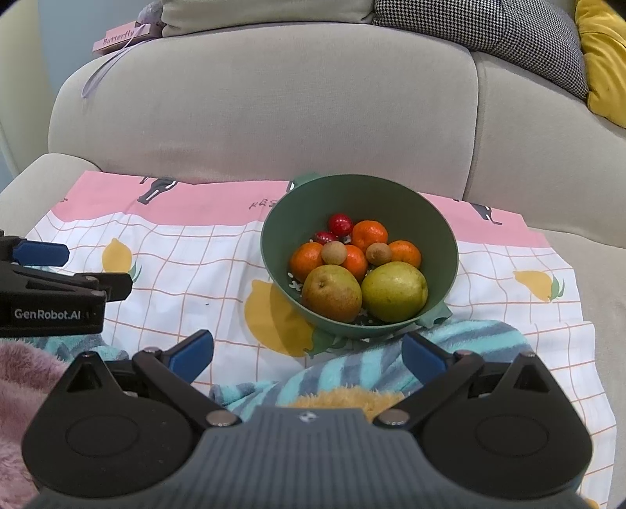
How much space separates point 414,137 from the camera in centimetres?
41.5

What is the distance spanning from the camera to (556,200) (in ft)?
1.348

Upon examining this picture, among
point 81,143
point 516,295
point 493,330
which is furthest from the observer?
point 81,143

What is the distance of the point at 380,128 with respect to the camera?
41.6cm

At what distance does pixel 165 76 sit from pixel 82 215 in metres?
0.291

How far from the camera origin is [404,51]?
36.3cm

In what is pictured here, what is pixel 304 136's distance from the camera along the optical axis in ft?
1.429

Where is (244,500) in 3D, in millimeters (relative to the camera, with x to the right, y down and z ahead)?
(-10, 36, 32)

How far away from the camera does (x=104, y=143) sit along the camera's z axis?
1.564 feet

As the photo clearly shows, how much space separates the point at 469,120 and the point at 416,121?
9.7cm

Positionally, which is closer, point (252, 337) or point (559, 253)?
point (252, 337)

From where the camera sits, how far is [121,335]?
28.7 cm

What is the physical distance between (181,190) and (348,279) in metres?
0.358

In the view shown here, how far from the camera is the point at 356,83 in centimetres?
39.0

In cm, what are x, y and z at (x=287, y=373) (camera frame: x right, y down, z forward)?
(-2.1, 10.8, 27.2)

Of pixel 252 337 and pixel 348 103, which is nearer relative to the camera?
pixel 252 337

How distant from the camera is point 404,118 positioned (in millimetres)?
404

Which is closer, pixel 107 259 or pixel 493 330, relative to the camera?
pixel 493 330

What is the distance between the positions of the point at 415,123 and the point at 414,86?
0.207ft

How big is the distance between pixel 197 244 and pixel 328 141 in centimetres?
25.3

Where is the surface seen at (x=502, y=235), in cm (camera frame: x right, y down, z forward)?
(28.7, -4.1, 36.7)

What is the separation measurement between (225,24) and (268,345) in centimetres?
53.7

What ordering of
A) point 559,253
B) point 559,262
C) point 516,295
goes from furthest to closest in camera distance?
point 559,253 > point 559,262 > point 516,295
